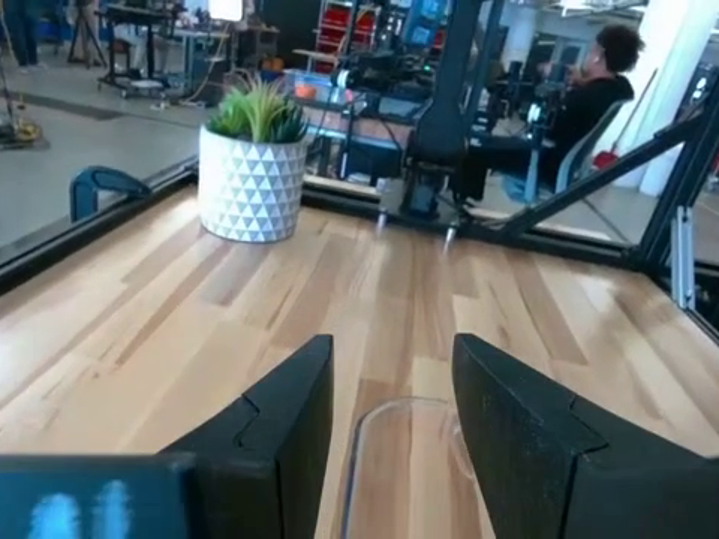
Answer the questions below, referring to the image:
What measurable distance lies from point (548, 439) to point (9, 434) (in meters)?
0.341

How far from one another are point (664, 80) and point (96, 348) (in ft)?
15.549

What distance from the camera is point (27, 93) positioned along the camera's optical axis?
4.673 metres

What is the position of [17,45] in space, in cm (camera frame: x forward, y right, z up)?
(462.7, -330.7, 216.3)

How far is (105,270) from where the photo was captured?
49.1cm

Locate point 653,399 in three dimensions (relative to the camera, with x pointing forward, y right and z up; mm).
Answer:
(447, 273, -120)

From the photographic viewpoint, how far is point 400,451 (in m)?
0.337

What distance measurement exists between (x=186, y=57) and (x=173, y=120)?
637 mm

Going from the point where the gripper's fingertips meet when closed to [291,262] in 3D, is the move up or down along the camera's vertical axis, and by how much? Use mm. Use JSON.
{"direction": "up", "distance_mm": 28}

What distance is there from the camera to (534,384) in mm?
80

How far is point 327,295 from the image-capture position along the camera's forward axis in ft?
1.714

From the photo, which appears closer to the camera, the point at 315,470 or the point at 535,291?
the point at 315,470

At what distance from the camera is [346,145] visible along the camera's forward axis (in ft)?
5.818

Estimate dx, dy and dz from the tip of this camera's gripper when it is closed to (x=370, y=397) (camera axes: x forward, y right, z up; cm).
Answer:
(27.5, 0.0, -8.2)

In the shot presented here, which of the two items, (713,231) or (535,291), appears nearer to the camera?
(535,291)

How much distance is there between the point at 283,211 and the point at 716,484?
594 mm

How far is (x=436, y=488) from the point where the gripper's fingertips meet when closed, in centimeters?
24.1

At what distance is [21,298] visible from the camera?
420mm

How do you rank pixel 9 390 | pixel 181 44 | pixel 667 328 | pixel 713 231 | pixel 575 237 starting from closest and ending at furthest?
pixel 9 390, pixel 667 328, pixel 575 237, pixel 713 231, pixel 181 44

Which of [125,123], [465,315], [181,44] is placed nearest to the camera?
[465,315]

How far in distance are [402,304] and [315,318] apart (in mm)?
106

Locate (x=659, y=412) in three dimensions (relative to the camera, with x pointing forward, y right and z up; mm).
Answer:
(429, 267, -127)

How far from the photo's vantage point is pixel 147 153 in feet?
12.831

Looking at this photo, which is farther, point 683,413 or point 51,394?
point 683,413

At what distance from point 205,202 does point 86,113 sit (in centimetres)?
498.1

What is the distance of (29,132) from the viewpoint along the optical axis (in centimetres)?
359.0

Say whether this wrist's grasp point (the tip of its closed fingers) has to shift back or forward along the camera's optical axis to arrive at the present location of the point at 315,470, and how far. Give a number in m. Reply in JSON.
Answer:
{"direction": "back", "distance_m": 0.027}
